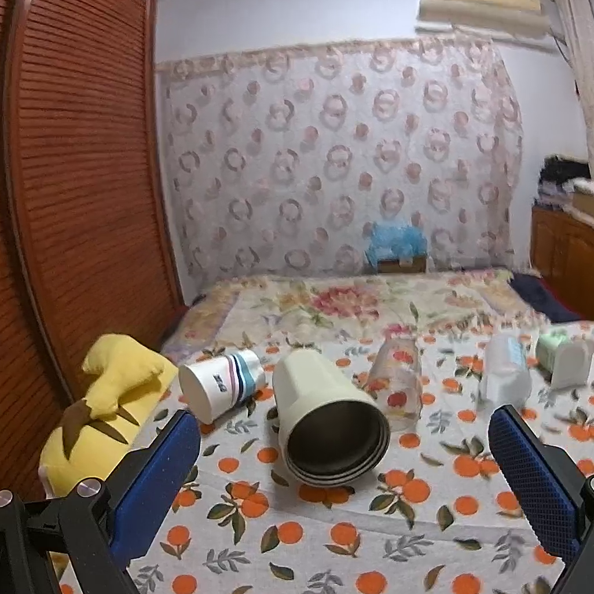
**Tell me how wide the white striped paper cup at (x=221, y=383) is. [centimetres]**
6.1 centimetres.

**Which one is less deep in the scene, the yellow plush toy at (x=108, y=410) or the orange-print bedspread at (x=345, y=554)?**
The orange-print bedspread.

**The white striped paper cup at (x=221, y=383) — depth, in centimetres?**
35.9 centimetres.

